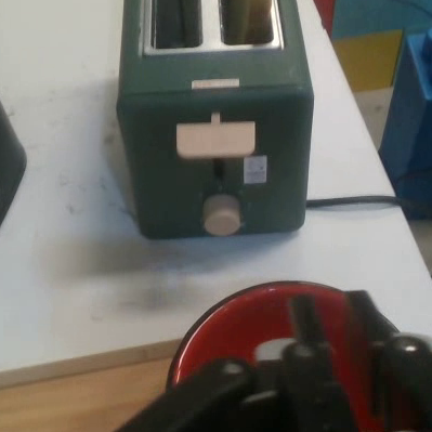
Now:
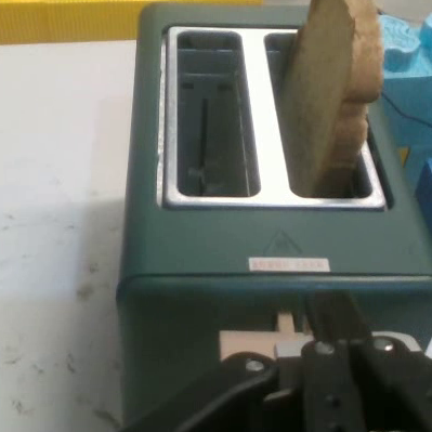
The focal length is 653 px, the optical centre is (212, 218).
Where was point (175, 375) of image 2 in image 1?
[159, 161]
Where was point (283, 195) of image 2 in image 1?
[216, 45]
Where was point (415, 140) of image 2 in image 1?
[407, 21]
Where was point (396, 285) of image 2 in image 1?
[279, 91]
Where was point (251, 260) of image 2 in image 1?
[193, 82]
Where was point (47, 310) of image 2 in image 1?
[84, 152]
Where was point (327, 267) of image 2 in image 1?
[238, 84]
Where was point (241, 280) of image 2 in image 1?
[188, 95]
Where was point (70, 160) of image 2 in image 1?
[93, 49]
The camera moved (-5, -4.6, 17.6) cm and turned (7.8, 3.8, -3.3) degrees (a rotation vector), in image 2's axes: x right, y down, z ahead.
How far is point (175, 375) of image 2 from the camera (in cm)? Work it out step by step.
Match in image 1: (159, 161)
Lens distortion: small
Corrected for the turn = (159, 161) rotated by (-7.8, -3.8, 3.3) degrees = (116, 246)
Disparity in y = 246 - 375 = -129 px
Pixels from centre = 246 - 218 = 28 px
Depth = (focal length * move down - pixels from centre * move ahead) / disparity = (653 * (-4.6) - 28 * 17.6) / (-129) = (-3003.8 - 492.8) / (-129) = -3496.6 / (-129) = 27.1 cm
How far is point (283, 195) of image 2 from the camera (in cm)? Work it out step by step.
Match in image 1: (216, 45)
Lens distortion: small
Corrected for the turn = (216, 45) rotated by (-7.8, -3.8, 3.3) degrees = (180, 136)
Disparity in x = 180 - 283 = -103 px
Pixels from centre = 180 - 212 = -32 px
Depth = (focal length * move right - pixels from centre * move ahead) / disparity = (653 * (-5) - (-32) * 17.6) / (-103) = (-3265 - (-563.2)) / (-103) = -2701.8 / (-103) = 26.2 cm
